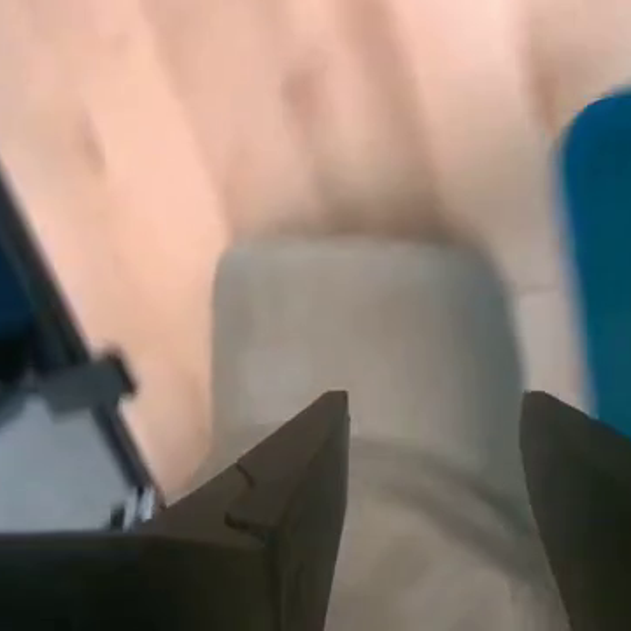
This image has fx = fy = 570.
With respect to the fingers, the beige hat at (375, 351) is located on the left.
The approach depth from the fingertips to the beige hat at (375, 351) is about 12 cm.
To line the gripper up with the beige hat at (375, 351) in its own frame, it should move 2 cm to the left and 4 cm down.
